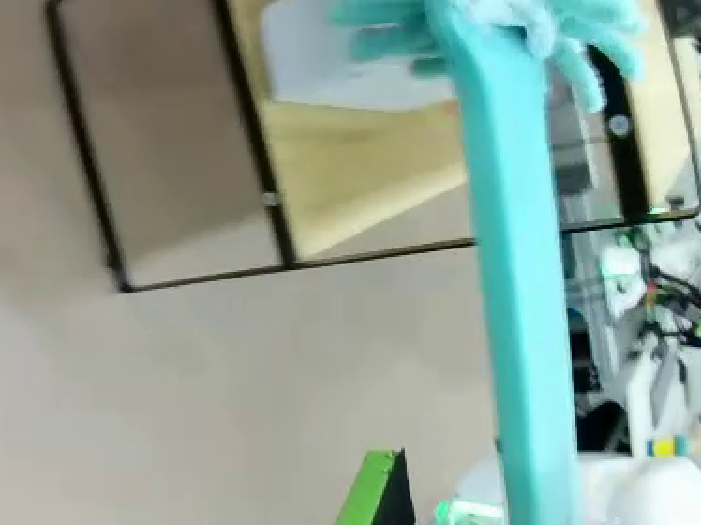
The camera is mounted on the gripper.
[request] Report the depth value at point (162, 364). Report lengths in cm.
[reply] About 51.5 cm from the camera.
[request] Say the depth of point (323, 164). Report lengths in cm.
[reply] Roughly 40.9 cm from the viewpoint.
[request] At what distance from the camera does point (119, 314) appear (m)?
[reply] The camera is 0.482 m from point (119, 314).
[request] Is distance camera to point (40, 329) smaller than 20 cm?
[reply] No
